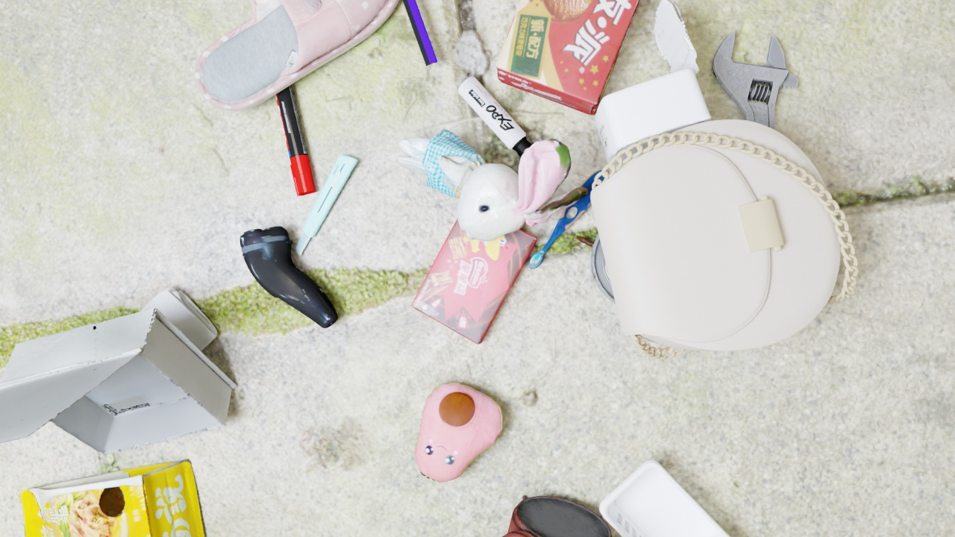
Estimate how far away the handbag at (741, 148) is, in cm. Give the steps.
Opposite edges: (633, 336), (858, 262)
Real size parallel to the image plane ≈ 22.5 cm
Size in pixels = √((858 - 633)² + (336 - 262)²) = 237 px
Focal length ≈ 680 px
Distance from the camera = focal length × real size / size in pixels = 680 × 22.5 / 237 = 64.6 cm
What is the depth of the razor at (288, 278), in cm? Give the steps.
Opposite edges: (260, 229), (322, 327)
Real size parallel to the image plane ≈ 13.0 cm
Size in pixels = √((322 - 260)² + (327 - 229)²) = 116 px
Distance from the camera = focal length × real size / size in pixels = 680 × 13.0 / 116 = 76.2 cm
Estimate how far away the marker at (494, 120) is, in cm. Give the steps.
Opposite edges: (462, 81), (525, 150)
Real size parallel to the image plane ≈ 10.2 cm
Size in pixels = √((525 - 462)² + (150 - 81)²) = 93 px
Distance from the camera = focal length × real size / size in pixels = 680 × 10.2 / 93 = 74.6 cm
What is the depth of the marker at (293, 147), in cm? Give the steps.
Opposite edges: (285, 88), (306, 194)
Real size parallel to the image plane ≈ 12.3 cm
Size in pixels = √((306 - 285)² + (194 - 88)²) = 108 px
Distance from the camera = focal length × real size / size in pixels = 680 × 12.3 / 108 = 77.4 cm
